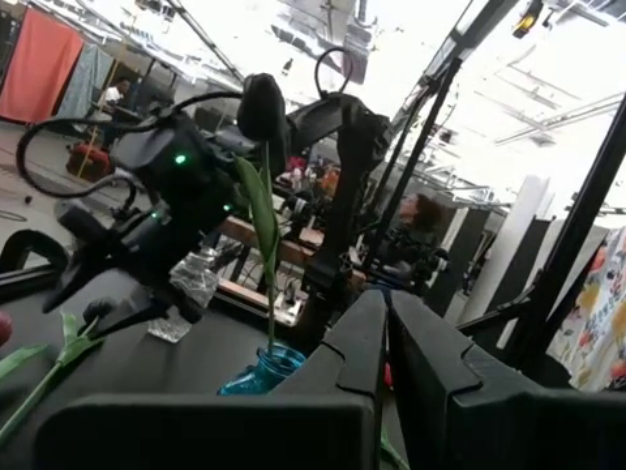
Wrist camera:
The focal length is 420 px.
1. how far ahead along the gripper direction is the blue vase
1) 121 mm
2) 192 mm
3) 304 mm
2
2. How far to go forward till I'm level with the green leaf at (11, 363)?
1) 232 mm
2) 113 mm
1
3. From the wrist camera, does the green leaf at (11, 363) show up left or right of the gripper?
1) right
2) left
2
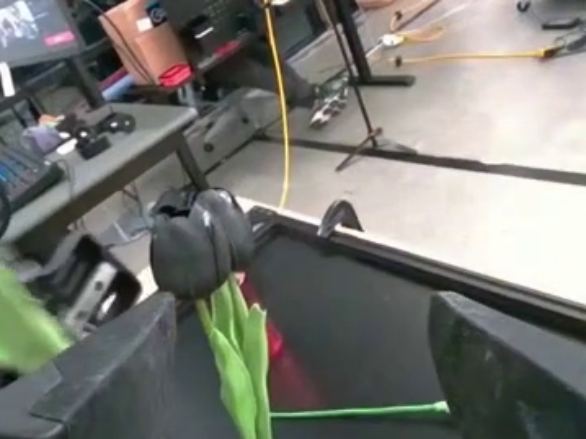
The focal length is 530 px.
4. how far ahead along the gripper direction is the dark tulip at (214, 199)
1) 154 mm
2) 78 mm
1
5. How far to go forward till I'm level with the stem at (374, 413)?
1) 623 mm
2) 320 mm
2
6. From the wrist camera, does the dark tulip at (214, 199) show up left or right of the gripper?
1) left
2) right
1
